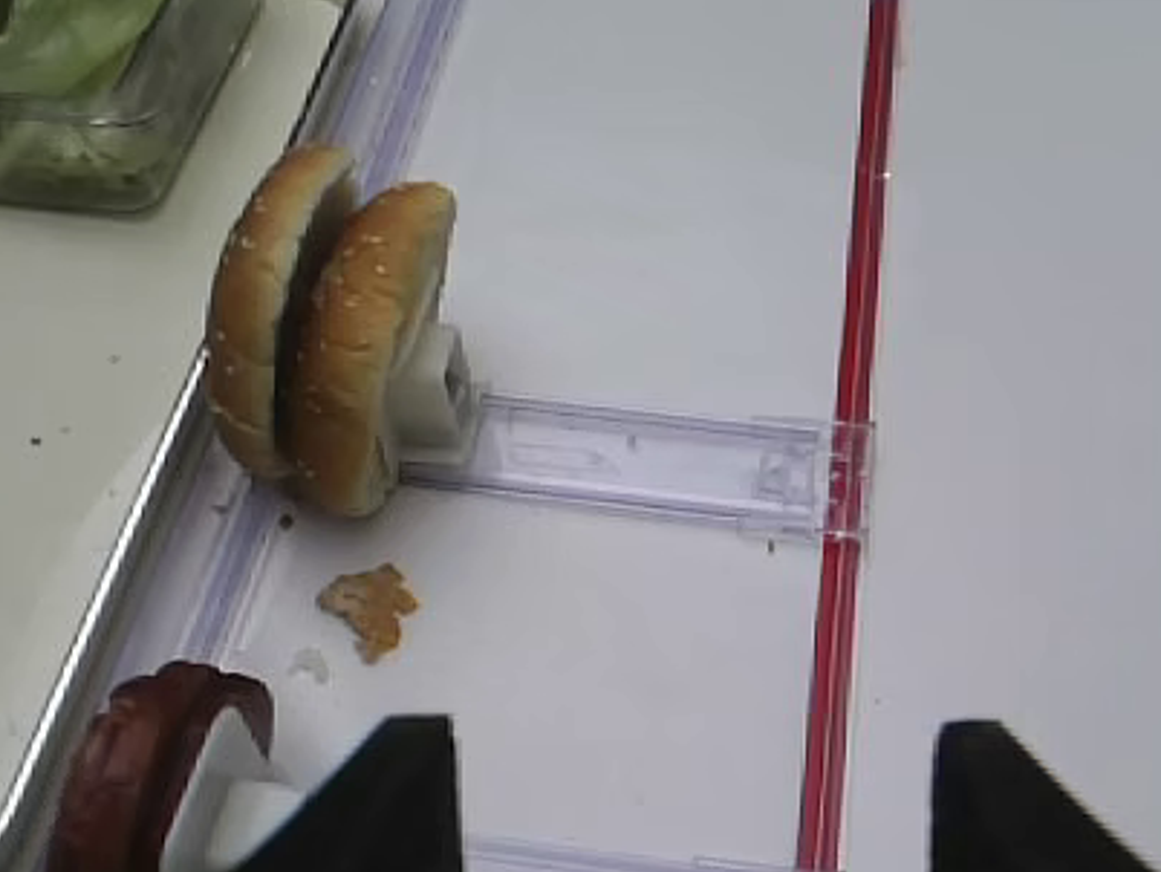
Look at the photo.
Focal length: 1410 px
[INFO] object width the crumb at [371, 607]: 20 mm.
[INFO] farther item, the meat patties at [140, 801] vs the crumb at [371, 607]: The crumb.
